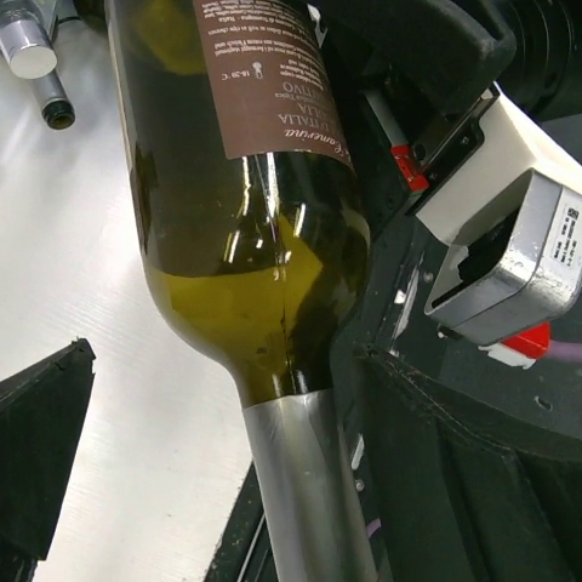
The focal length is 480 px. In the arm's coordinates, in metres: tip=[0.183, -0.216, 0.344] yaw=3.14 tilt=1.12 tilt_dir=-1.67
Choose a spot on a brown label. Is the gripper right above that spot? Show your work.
Brown label: pixel (274, 106)
Where the gripper would land: (224, 356)
Error right in the picture ~ 0.007 m
Error up in the picture ~ 0.063 m
Picture right, in the arm's axes = (cos(yaw), sin(yaw)) = (cos(3.14), sin(3.14)) = (-1.000, 0.002)
Picture up, in the arm's axes = (-sin(yaw), cos(yaw)) = (-0.002, -1.000)
Move = error right * picture right + error up * picture up = 0.007 * (-1.000, 0.002) + 0.063 * (-0.002, -1.000) = (-0.007, -0.063) m
Goal = tip + move = (0.183, -0.216) + (-0.007, -0.063) = (0.176, -0.279) m
Distance to move = sqrt((-0.007)**2 + (-0.063)**2) = 0.063 m
Lined up (within 0.02 m)? 0.063 >= 0.02, so no
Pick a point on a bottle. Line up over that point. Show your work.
Bottle: pixel (256, 237)
Where the gripper would land: (224, 356)
Error right in the picture ~ 0.003 m
Error up in the picture ~ 0.026 m
Picture right, in the arm's axes = (cos(yaw), sin(yaw)) = (cos(3.14), sin(3.14)) = (-1.000, 0.002)
Picture up, in the arm's axes = (-sin(yaw), cos(yaw)) = (-0.002, -1.000)
Move = error right * picture right + error up * picture up = 0.003 * (-1.000, 0.002) + 0.026 * (-0.002, -1.000) = (-0.003, -0.026) m
Goal = tip + move = (0.183, -0.216) + (-0.003, -0.026) = (0.180, -0.242) m
Distance to move = sqrt((-0.003)**2 + (-0.026)**2) = 0.026 m
Lined up before moving (within 0.02 m)? 0.026 >= 0.02, so no
